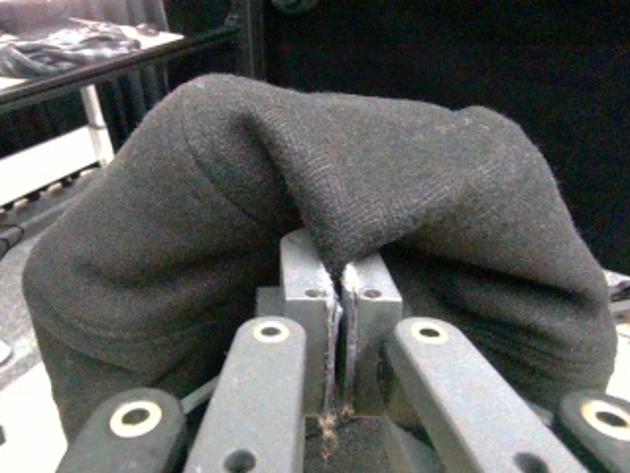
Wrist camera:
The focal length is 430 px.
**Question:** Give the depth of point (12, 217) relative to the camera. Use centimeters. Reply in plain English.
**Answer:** The estimated depth of point (12, 217) from the camera is 181.9 cm.

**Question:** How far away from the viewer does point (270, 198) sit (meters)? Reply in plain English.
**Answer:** Looking through the camera, point (270, 198) is about 0.095 m away.

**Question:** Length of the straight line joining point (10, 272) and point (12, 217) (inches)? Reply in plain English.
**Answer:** The Euclidean distance from point (10, 272) to point (12, 217) measures 16.2 in.

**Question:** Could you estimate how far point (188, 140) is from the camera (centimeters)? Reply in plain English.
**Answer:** The range from the camera to point (188, 140) is 8.8 cm.

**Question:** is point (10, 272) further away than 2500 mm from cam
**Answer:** No

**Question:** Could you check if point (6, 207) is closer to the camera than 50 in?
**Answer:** No

